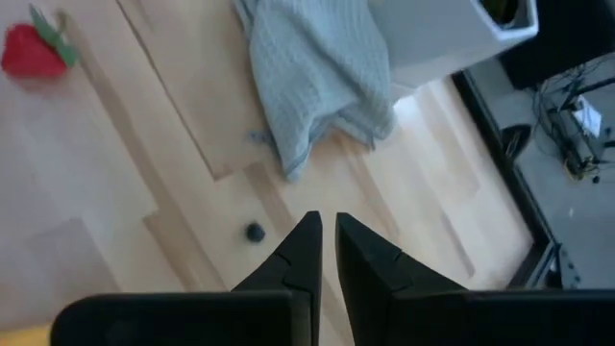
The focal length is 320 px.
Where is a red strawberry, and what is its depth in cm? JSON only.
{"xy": [31, 58], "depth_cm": 18.8}
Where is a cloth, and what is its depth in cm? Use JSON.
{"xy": [319, 56], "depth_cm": 25.3}
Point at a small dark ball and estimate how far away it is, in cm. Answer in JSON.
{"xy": [255, 232], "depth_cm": 24.6}
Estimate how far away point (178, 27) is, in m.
0.257
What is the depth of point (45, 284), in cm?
18.2
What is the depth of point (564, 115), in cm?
202.7
